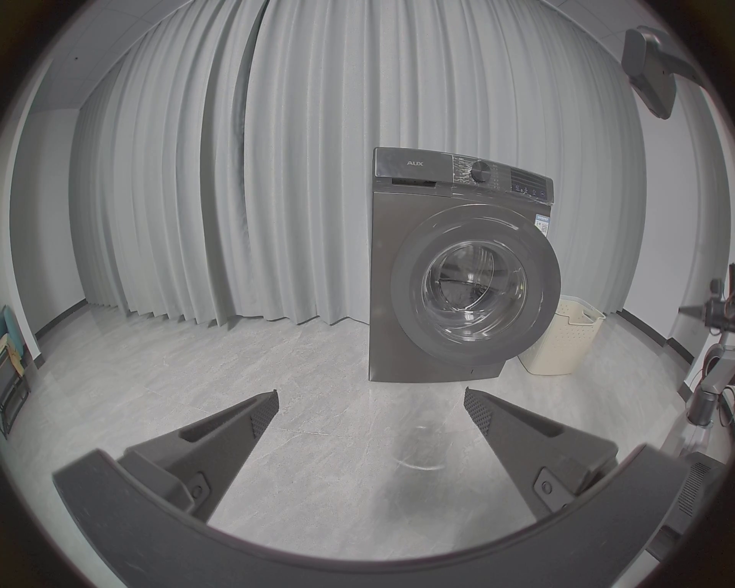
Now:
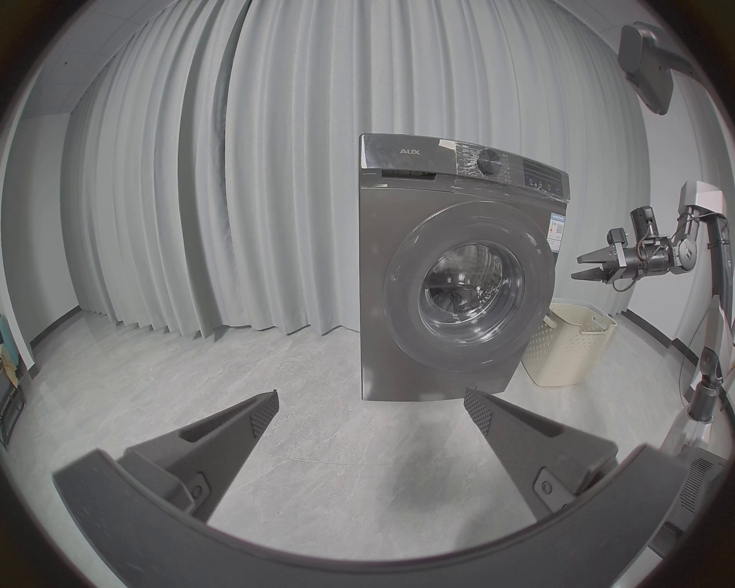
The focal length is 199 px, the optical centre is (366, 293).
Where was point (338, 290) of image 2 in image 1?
[347, 284]
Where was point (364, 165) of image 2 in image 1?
[377, 174]
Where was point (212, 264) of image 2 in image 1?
[229, 258]
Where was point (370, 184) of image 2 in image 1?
[381, 189]
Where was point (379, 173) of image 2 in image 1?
[390, 181]
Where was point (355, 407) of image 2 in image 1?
[362, 387]
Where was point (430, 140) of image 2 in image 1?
[432, 153]
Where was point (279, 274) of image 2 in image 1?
[292, 268]
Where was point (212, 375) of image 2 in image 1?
[227, 361]
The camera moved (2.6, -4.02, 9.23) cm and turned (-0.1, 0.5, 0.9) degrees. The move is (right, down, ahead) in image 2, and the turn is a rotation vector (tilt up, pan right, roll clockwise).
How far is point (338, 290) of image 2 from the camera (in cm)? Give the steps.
In image 1: (347, 284)
Lens distortion: small
With the camera's turn undone = (347, 284) rotated by (0.1, -0.5, -0.9) degrees = (345, 284)
Parallax in x = 345 - 338 = 7 px, too small to triangulate
Estimated depth ~ 105.6 cm
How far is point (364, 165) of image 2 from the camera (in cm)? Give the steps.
In image 1: (377, 174)
Lens distortion: too large to triangulate
Estimated depth ~ 37.9 cm
